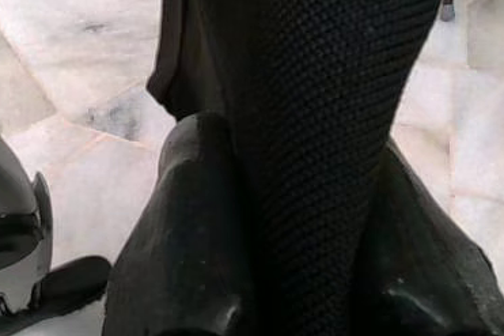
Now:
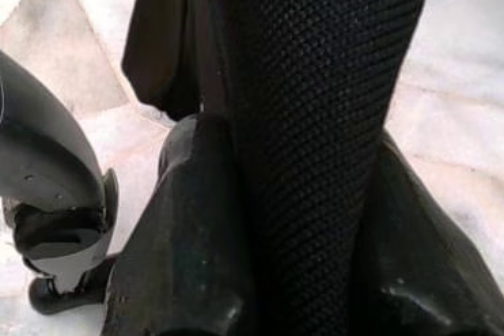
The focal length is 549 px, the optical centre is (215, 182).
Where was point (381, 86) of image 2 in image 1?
on the gripper
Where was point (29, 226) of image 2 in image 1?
out of view
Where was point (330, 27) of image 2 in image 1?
on the gripper
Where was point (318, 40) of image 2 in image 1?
on the gripper
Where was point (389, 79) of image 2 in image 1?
on the gripper
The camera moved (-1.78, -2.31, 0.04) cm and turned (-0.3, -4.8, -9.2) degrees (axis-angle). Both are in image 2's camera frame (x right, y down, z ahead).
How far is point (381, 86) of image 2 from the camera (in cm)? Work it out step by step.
Same point in image 1: it moves with the camera, so can't triangulate
Depth: about 5.7 cm
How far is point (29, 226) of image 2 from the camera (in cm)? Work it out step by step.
Same point in image 1: out of view, so can't triangulate
Depth: about 45.1 cm
